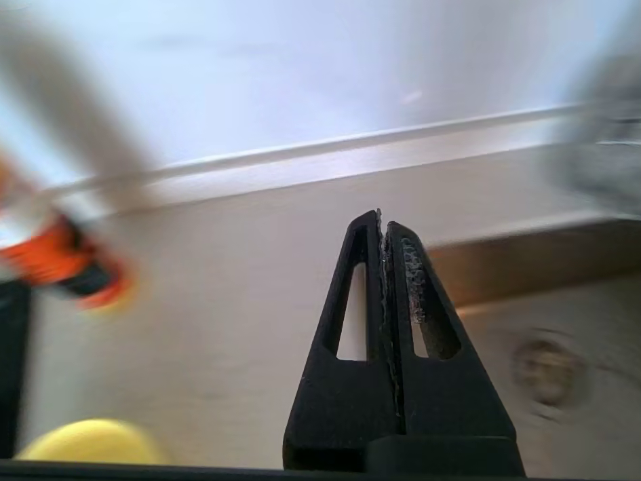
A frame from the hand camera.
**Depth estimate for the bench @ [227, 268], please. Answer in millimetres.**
441 mm from the camera.

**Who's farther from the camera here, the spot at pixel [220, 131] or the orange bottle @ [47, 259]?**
The spot at pixel [220, 131] is the more distant one.

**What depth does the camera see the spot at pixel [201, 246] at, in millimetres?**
Looks like 457 mm.

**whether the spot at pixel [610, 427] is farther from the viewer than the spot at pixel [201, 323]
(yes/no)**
yes

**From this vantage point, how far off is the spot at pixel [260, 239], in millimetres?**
Maybe 455 mm.

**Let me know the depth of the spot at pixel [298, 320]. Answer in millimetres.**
About 405 mm from the camera.

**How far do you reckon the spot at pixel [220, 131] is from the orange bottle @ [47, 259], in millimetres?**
About 176 mm, straight-line.

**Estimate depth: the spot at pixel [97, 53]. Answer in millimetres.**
I'd say 320 mm.

